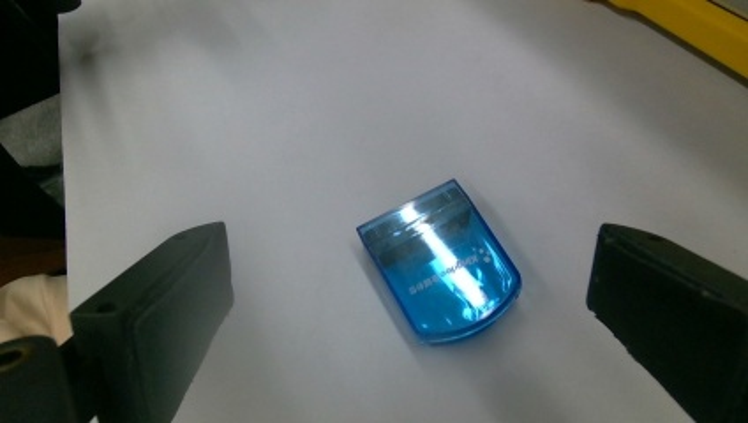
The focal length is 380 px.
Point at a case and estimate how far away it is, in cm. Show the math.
Position in the image: (440, 263)
Edges: (410, 203), (482, 331)
Apparent size = sqrt((482 - 410)**2 + (331 - 203)**2) = 147 px
Physical size ~ 5.9 cm
Distance = focal length * physical size / apparent size = 380 * 5.9 / 147 = 15.3 cm
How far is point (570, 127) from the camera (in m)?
0.199
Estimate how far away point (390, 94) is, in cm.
23.1
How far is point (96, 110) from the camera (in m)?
0.268
